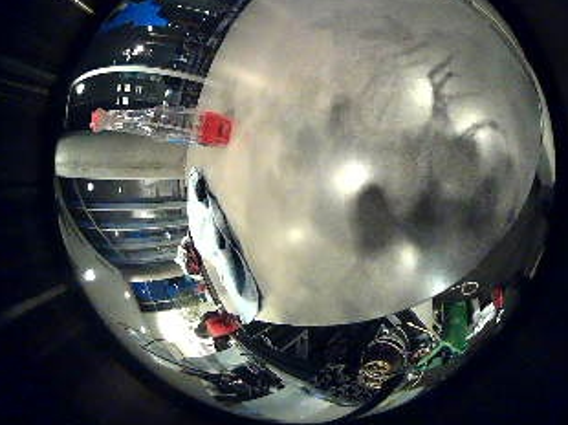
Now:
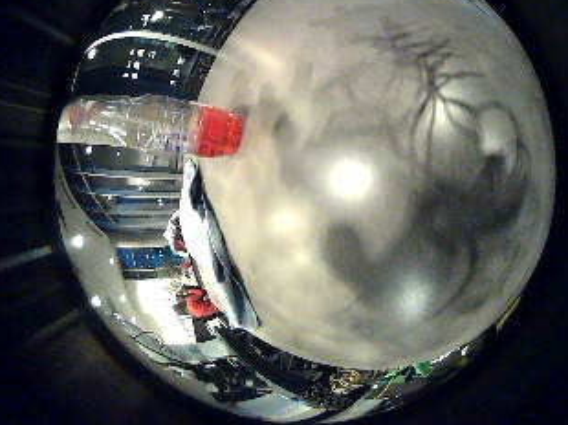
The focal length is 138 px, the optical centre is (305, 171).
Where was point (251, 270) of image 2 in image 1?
[245, 227]
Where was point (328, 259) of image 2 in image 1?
[284, 171]
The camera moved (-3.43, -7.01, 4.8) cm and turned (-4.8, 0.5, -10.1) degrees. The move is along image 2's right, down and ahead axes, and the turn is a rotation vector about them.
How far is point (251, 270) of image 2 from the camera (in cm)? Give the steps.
Same point in image 1: (245, 227)
Lens distortion: too large to triangulate
Depth ≈ 13.7 cm
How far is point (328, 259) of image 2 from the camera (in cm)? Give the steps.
Same point in image 1: (284, 171)
Lens distortion: too large to triangulate
Depth ≈ 7.9 cm
